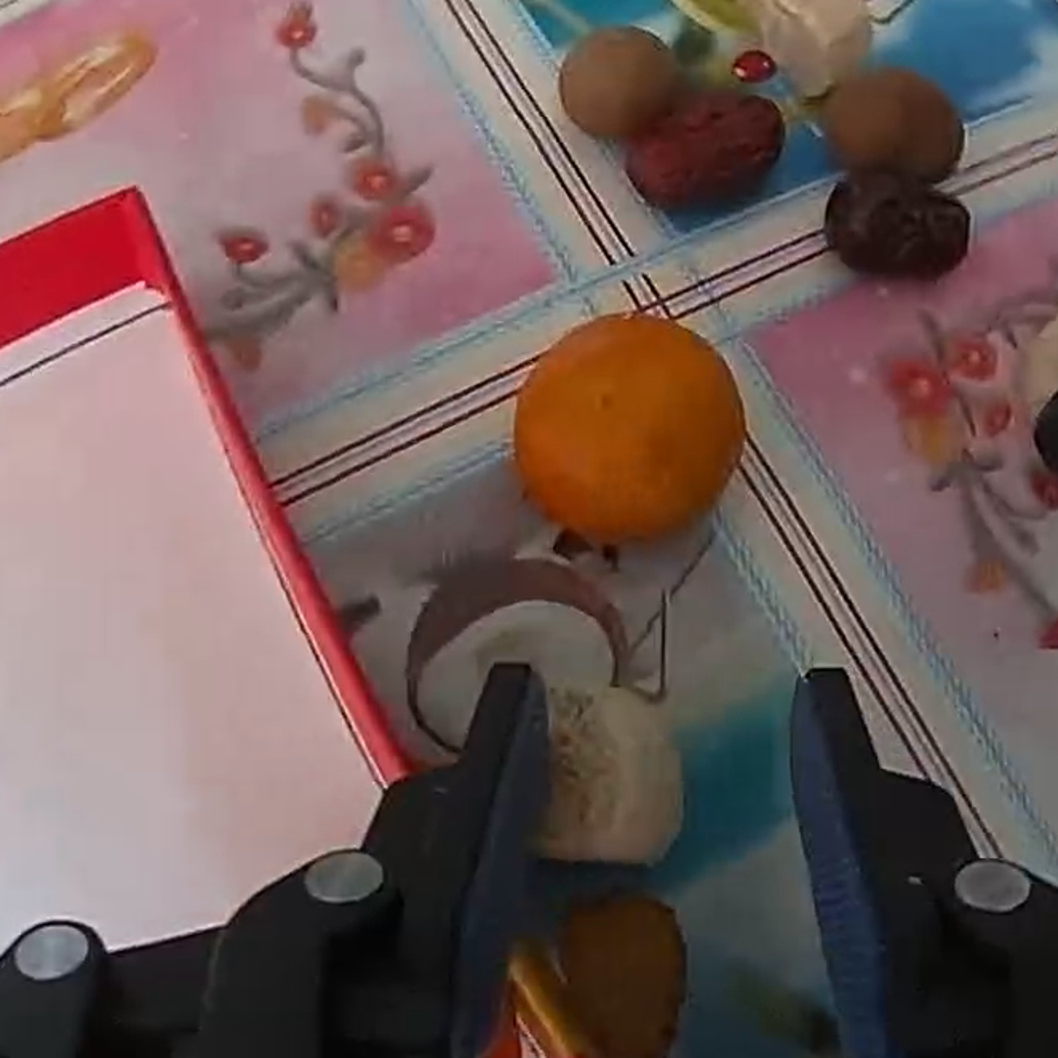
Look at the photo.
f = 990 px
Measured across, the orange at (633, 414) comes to 32 mm.
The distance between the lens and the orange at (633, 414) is 131 mm.
